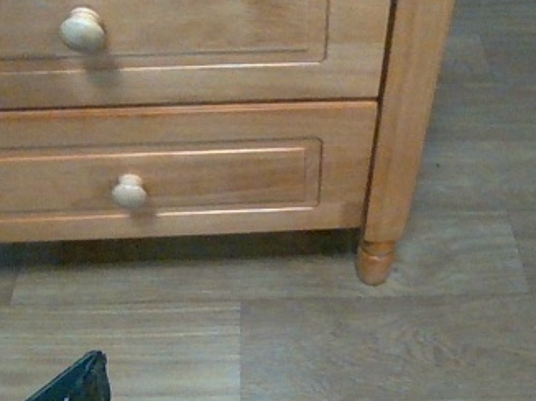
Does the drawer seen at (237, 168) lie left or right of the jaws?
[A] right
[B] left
[B] left

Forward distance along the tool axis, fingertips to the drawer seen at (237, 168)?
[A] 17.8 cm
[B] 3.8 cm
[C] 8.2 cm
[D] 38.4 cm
[D] 38.4 cm

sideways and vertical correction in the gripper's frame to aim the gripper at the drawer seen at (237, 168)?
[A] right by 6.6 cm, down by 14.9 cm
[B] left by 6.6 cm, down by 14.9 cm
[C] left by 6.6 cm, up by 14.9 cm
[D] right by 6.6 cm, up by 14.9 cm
[B] left by 6.6 cm, down by 14.9 cm

